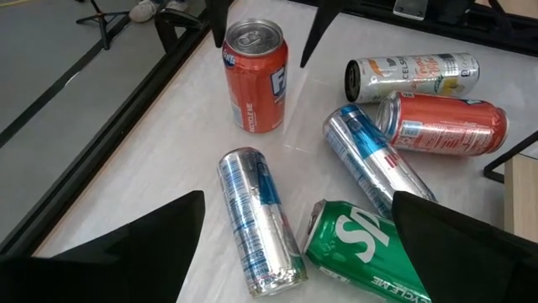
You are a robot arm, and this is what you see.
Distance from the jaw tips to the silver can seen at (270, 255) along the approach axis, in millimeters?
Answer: 81 millimeters
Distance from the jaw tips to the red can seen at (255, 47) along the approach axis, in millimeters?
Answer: 169 millimeters
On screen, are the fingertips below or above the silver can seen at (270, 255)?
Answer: above
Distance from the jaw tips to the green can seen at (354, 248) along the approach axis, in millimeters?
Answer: 78 millimeters
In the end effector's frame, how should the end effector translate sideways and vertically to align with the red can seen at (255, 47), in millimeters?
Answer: left by 26 millimeters, up by 62 millimeters
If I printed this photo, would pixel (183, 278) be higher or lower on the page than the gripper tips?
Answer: lower
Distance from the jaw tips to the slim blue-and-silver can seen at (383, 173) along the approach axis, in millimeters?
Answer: 147 millimeters
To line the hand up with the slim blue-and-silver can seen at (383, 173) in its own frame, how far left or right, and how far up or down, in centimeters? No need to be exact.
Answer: right by 10 centimeters, down by 5 centimeters
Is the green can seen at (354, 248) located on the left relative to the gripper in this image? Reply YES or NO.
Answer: NO
